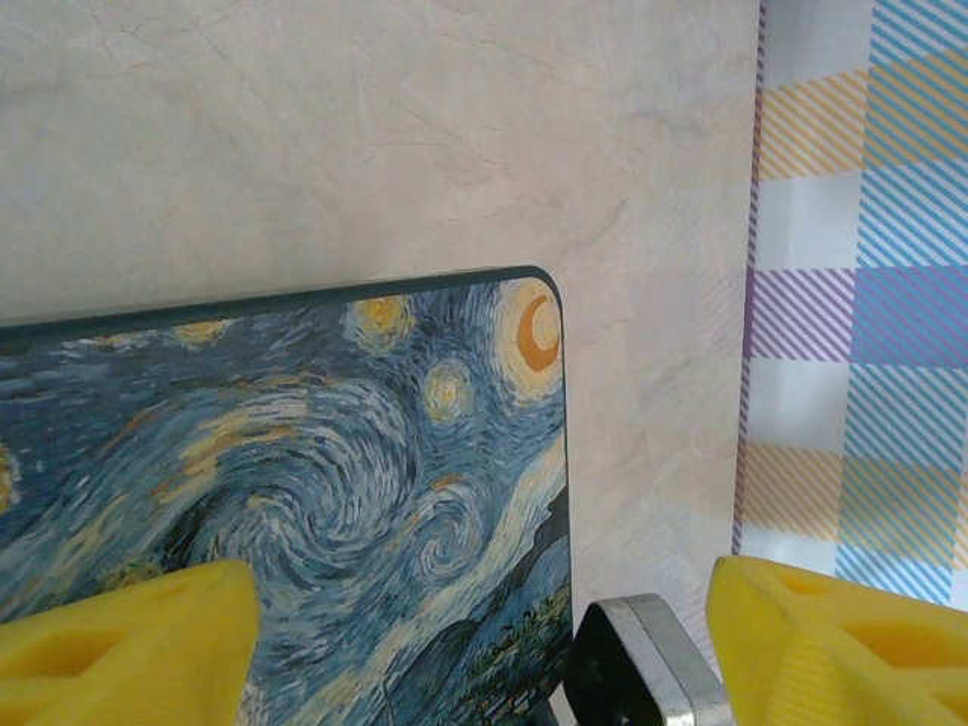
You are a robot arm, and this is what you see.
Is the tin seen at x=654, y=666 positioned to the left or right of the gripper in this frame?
right
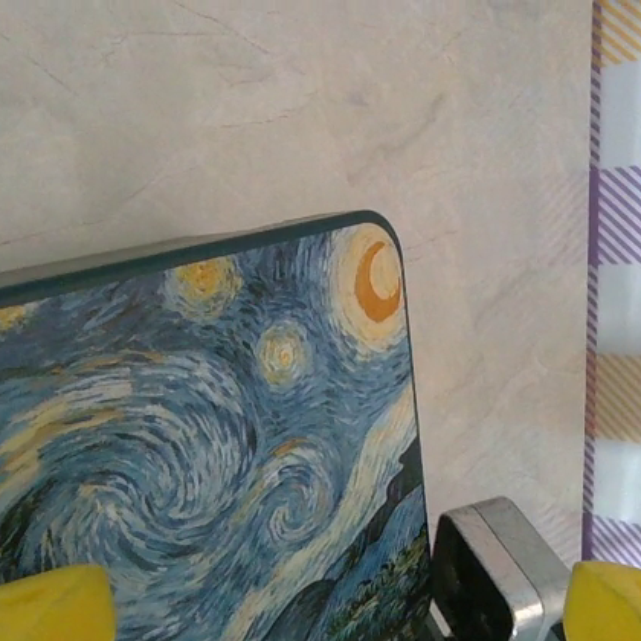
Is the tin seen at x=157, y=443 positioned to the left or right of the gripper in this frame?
left
